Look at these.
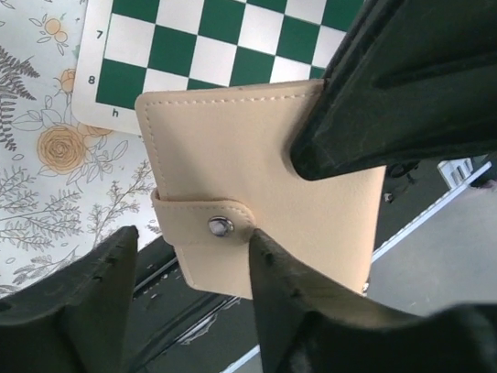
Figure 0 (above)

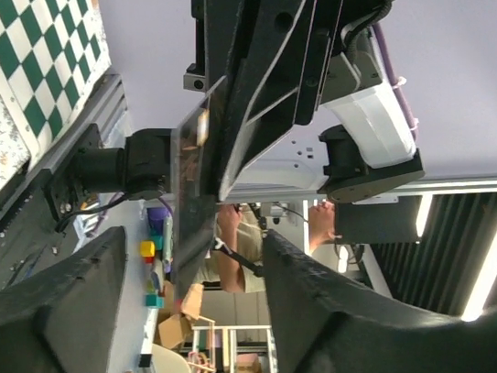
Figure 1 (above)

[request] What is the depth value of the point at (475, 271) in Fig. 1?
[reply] 350.6 centimetres
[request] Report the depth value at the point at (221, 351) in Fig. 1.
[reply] 469.0 centimetres
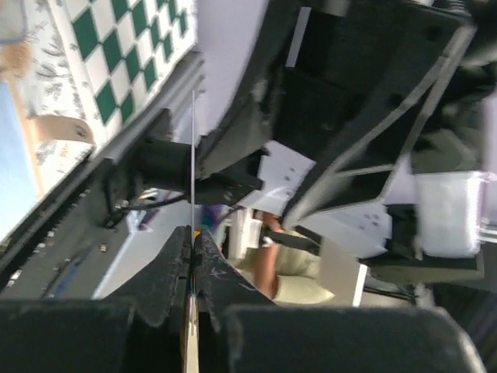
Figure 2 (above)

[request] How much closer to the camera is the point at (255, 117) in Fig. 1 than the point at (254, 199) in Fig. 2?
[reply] 27.9 centimetres
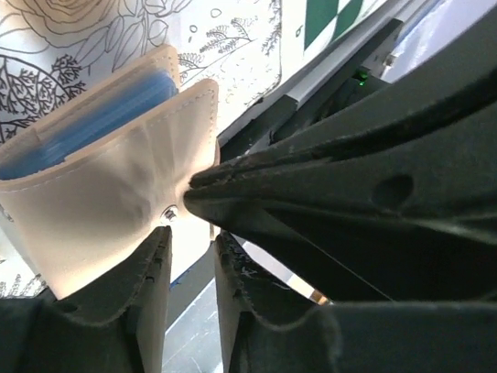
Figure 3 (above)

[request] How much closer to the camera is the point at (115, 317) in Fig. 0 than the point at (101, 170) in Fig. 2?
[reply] 29.4 centimetres
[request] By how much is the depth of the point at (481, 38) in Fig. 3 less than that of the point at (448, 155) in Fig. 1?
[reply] 82.7 centimetres
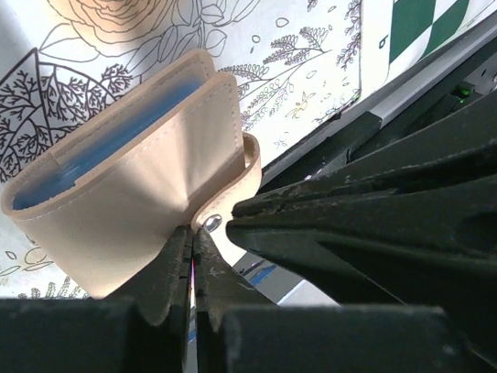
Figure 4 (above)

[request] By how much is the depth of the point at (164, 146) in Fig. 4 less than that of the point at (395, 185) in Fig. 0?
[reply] 31.2 centimetres
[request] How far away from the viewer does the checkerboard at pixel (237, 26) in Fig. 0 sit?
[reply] 34.8 centimetres
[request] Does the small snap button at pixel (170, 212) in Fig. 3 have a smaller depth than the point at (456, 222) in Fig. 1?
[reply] yes
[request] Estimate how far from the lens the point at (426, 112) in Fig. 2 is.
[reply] 21.2 centimetres
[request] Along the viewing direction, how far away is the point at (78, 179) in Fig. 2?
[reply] 36.6 centimetres
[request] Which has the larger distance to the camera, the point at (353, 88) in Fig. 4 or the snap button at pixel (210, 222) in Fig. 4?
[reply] the point at (353, 88) in Fig. 4
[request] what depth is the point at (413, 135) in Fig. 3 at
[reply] 8.7 centimetres
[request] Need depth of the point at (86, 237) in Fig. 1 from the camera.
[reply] 54.5 centimetres
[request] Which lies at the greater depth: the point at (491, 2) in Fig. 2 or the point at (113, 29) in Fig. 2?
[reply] the point at (113, 29) in Fig. 2
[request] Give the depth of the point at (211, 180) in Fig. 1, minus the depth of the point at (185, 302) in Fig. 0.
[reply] -21.1 centimetres
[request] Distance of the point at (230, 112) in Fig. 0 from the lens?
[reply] 12.1 centimetres
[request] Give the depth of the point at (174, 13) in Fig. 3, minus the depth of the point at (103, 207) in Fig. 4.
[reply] 2.4 centimetres
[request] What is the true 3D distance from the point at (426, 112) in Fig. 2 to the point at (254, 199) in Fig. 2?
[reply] 26.8 centimetres
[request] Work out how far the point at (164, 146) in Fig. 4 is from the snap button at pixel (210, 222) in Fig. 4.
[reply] 4.4 centimetres
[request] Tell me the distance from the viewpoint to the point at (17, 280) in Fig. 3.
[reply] 13.2 centimetres
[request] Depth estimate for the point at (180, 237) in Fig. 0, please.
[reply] 15.2 centimetres
